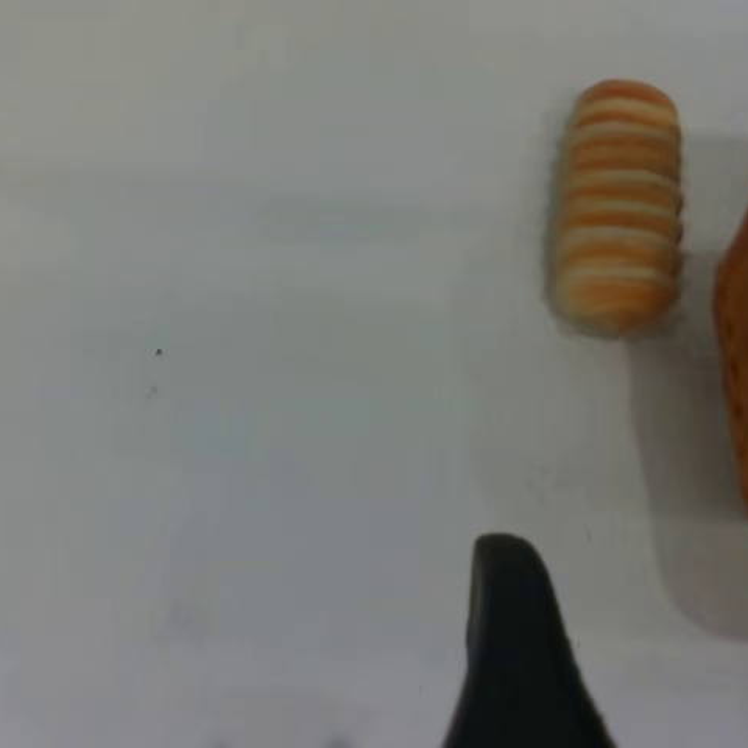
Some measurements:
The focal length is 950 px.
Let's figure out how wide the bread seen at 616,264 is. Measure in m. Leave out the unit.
0.059
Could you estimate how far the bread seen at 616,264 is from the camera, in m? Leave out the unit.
0.470
